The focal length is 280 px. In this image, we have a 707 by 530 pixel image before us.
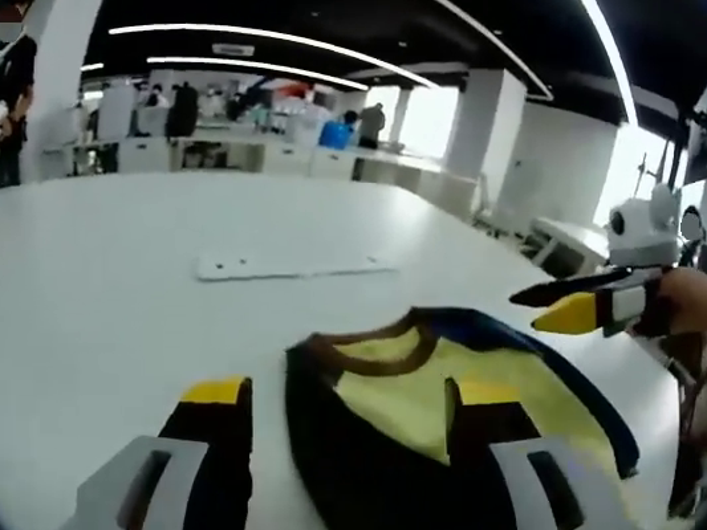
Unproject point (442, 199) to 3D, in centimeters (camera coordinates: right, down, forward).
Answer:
(102.7, -75.4, 308.1)

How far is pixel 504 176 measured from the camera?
12.813ft

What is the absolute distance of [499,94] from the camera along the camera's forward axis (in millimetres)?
3055

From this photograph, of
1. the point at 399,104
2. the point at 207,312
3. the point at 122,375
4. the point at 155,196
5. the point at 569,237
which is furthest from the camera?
the point at 399,104

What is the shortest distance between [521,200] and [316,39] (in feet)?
14.006

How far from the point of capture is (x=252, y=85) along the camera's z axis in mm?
4604

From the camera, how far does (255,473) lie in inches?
5.24

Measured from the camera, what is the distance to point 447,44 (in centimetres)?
288.2

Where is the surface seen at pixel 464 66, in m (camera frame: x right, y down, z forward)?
(1.800, -3.147, 3.414)

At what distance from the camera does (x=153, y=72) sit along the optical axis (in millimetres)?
3479

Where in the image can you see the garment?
(441, 415)

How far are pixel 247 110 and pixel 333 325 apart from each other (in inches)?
222.83

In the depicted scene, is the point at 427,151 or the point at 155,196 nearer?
the point at 155,196

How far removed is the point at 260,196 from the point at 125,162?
175.1 cm

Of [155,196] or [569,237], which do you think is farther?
[569,237]

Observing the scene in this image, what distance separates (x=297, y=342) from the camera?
9.95 inches

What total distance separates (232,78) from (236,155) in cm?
228.3

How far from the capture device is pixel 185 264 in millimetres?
317
